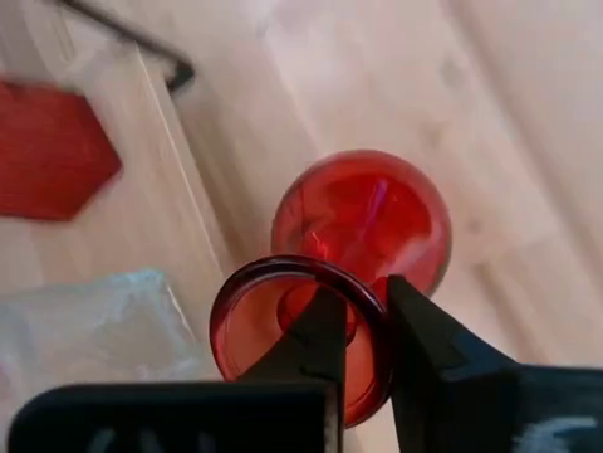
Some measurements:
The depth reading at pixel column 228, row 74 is 24 cm.
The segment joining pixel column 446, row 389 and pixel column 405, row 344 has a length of 2 cm.
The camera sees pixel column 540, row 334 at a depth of 18 cm.
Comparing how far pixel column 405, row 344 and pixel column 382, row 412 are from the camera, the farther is pixel column 382, row 412.
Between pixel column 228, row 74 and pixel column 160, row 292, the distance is 13 cm.
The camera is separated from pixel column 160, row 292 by 20 cm.
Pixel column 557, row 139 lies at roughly 17 cm from the camera.
